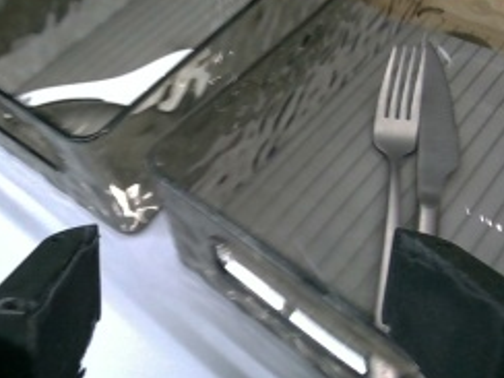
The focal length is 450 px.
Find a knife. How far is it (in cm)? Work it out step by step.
Position in the image: (441, 137)
Edges: (420, 139), (457, 139)
Span in the image = 457 - 420 = 37 px
Real span ~ 2.0 cm
Distance = focal length * real span / span in the image = 450 * 2.0 / 37 = 24.3 cm
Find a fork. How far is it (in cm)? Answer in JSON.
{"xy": [397, 112], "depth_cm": 26.0}
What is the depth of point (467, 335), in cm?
7.4
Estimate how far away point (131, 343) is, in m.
0.21
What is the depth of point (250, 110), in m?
0.21
